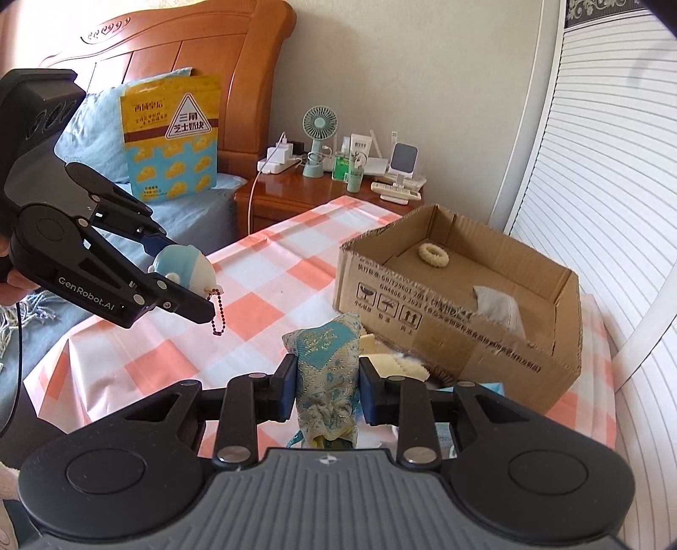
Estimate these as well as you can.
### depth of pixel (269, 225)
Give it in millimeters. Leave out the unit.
768

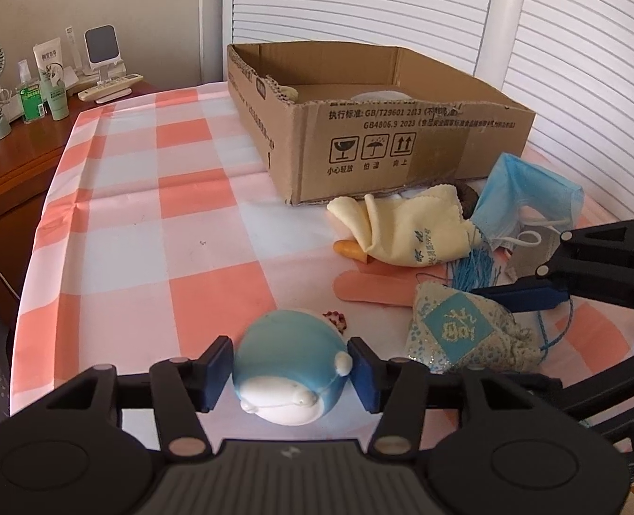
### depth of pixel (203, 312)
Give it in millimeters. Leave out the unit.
179

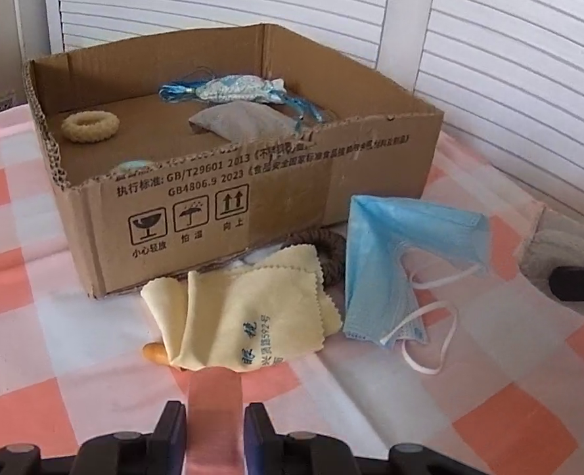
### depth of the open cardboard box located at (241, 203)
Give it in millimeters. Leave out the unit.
274

